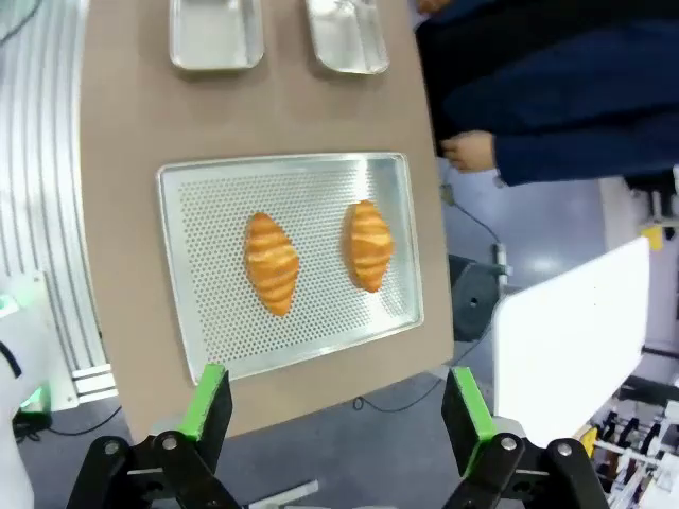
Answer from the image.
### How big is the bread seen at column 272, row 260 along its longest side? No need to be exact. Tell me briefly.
Roughly 129 mm.

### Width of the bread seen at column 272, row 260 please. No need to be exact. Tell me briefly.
Around 72 mm across.

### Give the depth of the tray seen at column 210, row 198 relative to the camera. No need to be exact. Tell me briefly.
Its depth is about 508 mm.

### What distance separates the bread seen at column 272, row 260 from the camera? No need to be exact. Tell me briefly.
About 508 mm from the camera.

